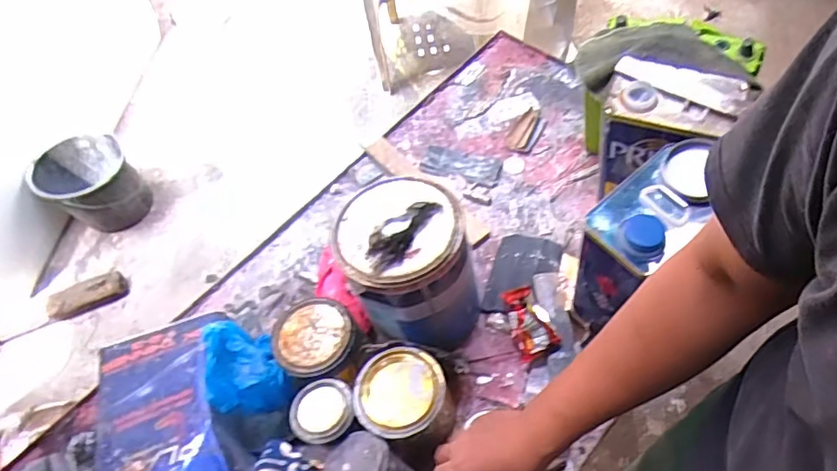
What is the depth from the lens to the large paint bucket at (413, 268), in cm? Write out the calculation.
Edges: (409, 176), (409, 342)
Physical size parallel to the image plane ≈ 22.9 cm
Size in the image = 342 - 176 = 166 px
Focal length ≈ 550 px
Distance = focal length · physical size / size in the image = 550 · 22.9 / 166 = 75.9 cm
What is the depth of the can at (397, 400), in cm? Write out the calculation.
Edges: (353, 395), (450, 395)
Physical size parallel to the image plane ≈ 12.5 cm
Size in the image = 450 - 353 = 97 px
Distance = focal length · physical size / size in the image = 550 · 12.5 / 97 = 70.9 cm
